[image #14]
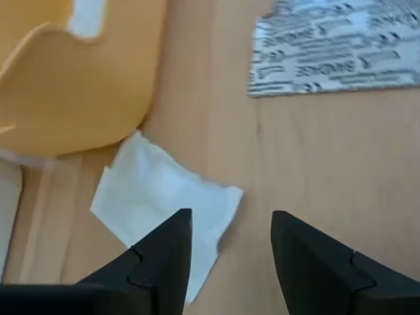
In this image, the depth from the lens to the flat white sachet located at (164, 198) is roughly 16.1 cm.
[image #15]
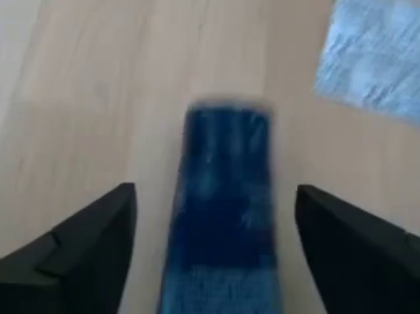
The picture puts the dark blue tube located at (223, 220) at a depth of 9.5 cm.
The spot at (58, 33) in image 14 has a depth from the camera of 11.7 cm.
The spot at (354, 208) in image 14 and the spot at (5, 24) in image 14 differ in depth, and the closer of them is the spot at (354, 208) in image 14.
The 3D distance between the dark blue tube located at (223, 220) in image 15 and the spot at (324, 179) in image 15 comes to 5.6 cm.
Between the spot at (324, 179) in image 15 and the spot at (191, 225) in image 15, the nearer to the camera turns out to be the spot at (191, 225) in image 15.
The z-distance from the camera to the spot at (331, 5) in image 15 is 15.5 cm.
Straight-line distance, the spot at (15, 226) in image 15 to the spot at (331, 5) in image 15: 14.7 cm.
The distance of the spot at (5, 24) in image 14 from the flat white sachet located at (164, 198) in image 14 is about 18.4 cm.
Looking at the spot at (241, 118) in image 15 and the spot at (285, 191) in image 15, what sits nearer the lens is the spot at (241, 118) in image 15.
